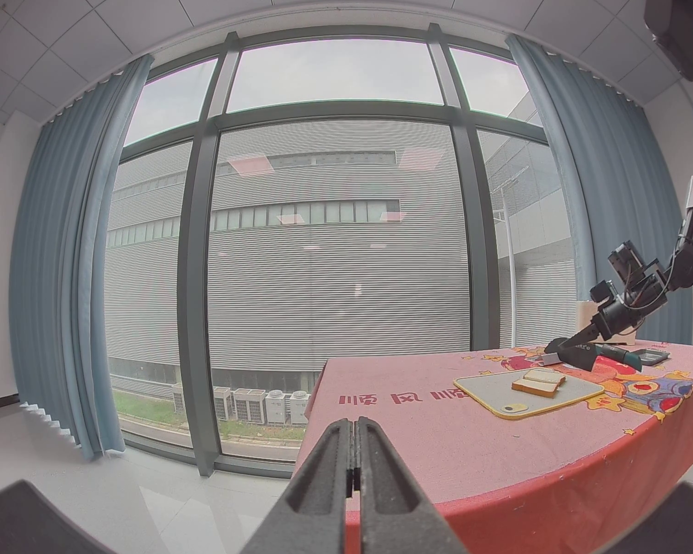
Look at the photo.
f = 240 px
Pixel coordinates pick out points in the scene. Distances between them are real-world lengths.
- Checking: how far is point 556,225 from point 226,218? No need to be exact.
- A straight line from point 556,225 to point 226,218 would be 1.88 meters long.
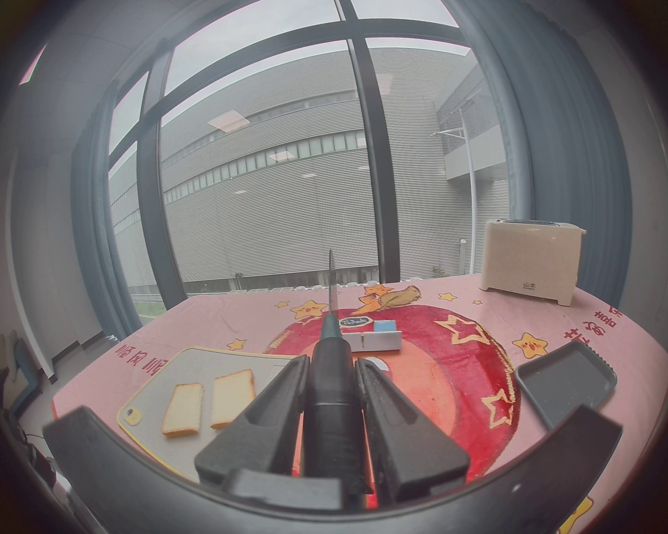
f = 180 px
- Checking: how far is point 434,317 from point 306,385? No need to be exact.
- A straight line from point 434,317 to point 306,385 would be 0.31 meters long.
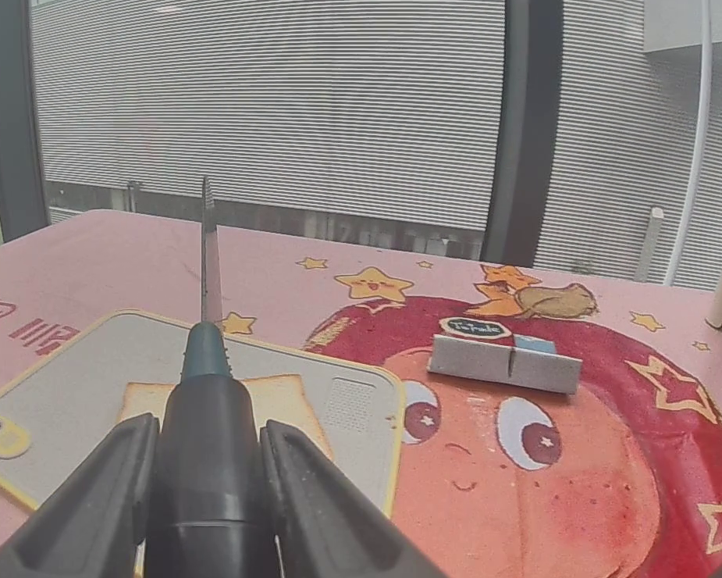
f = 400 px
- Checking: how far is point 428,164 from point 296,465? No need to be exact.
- A straight line from point 428,164 to point 296,465 would be 0.90 meters long.
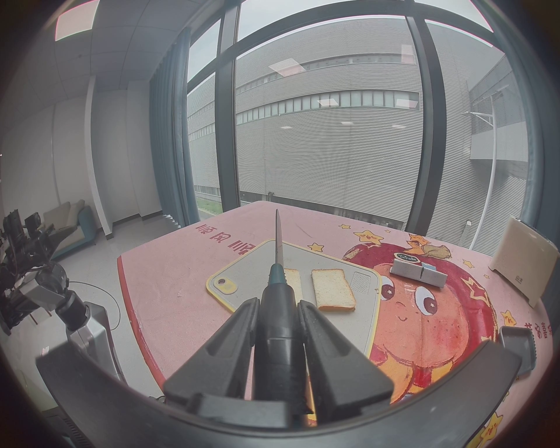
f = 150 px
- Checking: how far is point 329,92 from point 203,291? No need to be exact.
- A straight line from point 329,92 to point 203,291 would be 1.09 meters long.
